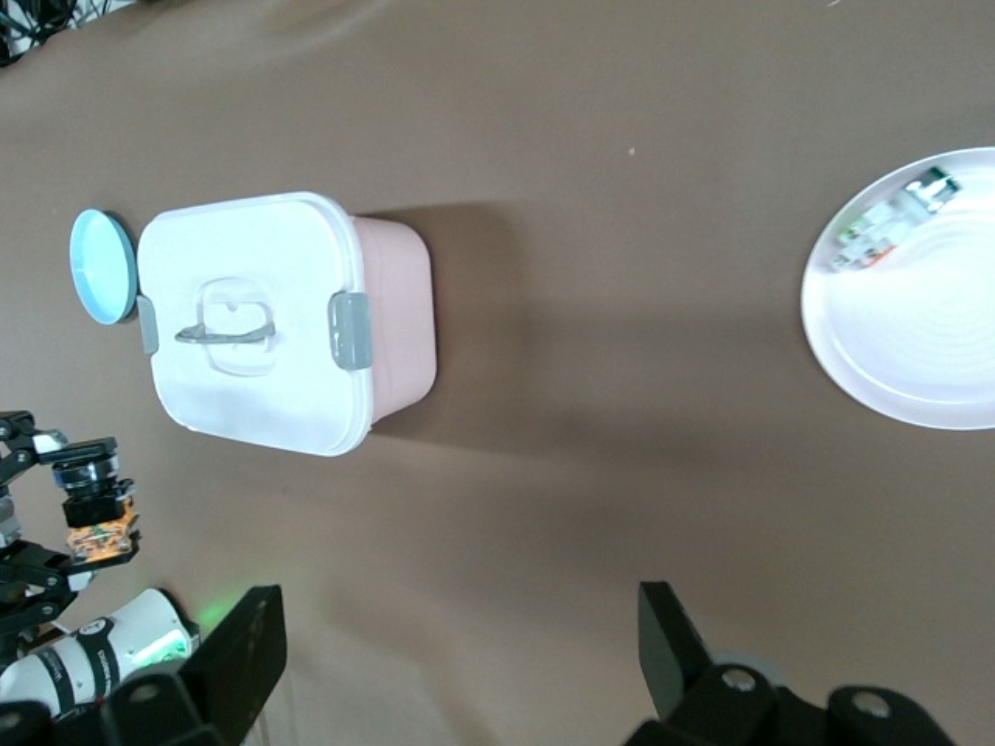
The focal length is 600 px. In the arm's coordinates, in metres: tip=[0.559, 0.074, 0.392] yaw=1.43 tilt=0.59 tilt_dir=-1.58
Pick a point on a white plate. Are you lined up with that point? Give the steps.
White plate: pixel (899, 330)
Spot straight below the gripper: (749, 370)
Offset right in the image ≈ 0.100 m
Offset up in the image ≈ 0.038 m
Image right, in the arm's axes = (cos(yaw), sin(yaw)) = (cos(1.43), sin(1.43)) = (0.140, 0.990)
Image up, in the arm's axes = (-sin(yaw), cos(yaw)) = (-0.990, 0.140)
Move = offset right × image right + offset up × image up = 0.100 × (0.140, 0.990) + 0.038 × (-0.990, 0.140) = (-0.024, 0.104) m
New position = tip + move = (0.559, 0.074) + (-0.024, 0.104) = (0.535, 0.178) m
Length of the move = √((-0.024)² + 0.104²) = 0.107 m
Lined up (within 0.02 m)? 0.107 ≥ 0.02, so no
